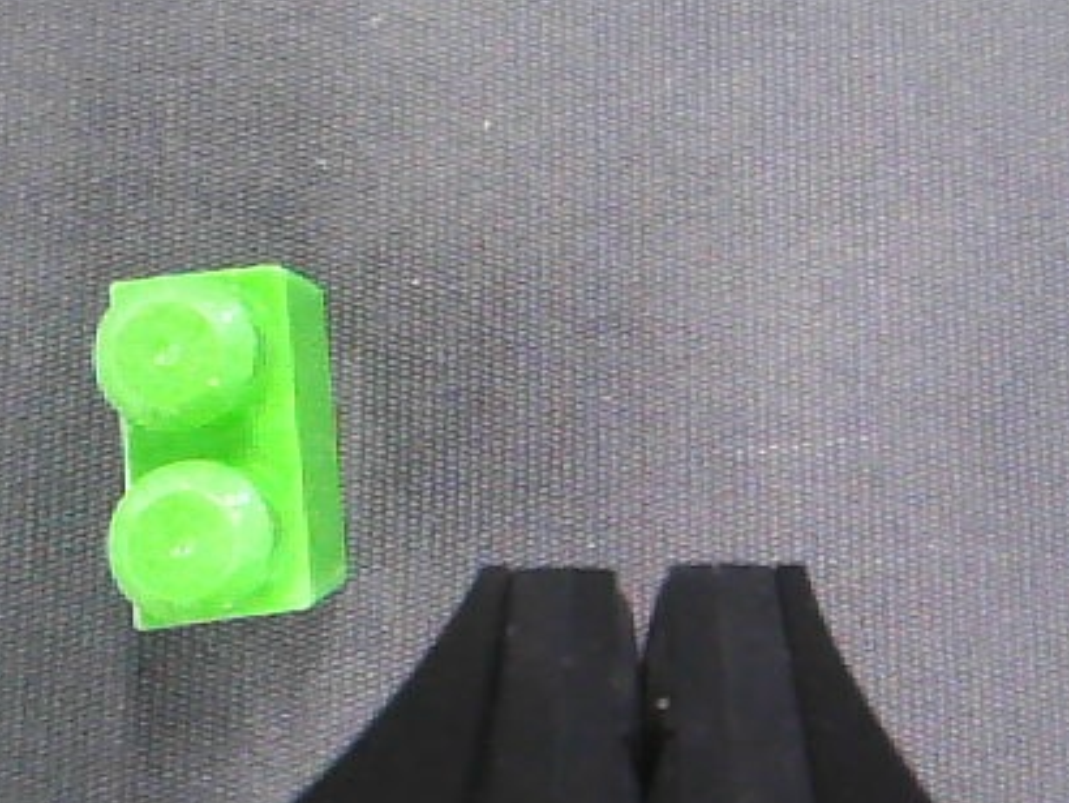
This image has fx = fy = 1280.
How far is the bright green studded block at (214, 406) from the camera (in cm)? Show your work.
True size ~ 5.8 cm
Edge pixels: (203, 271), (232, 617)
Size in pixels = sqrt((232 - 203)**2 + (617 - 271)**2) = 347 px
Distance from the camera = focal length * true size / size in pixels = 1280 * 5.8 / 347 = 21.4 cm
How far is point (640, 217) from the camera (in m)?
0.261
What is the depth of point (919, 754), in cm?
25.5
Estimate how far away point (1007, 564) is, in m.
0.256
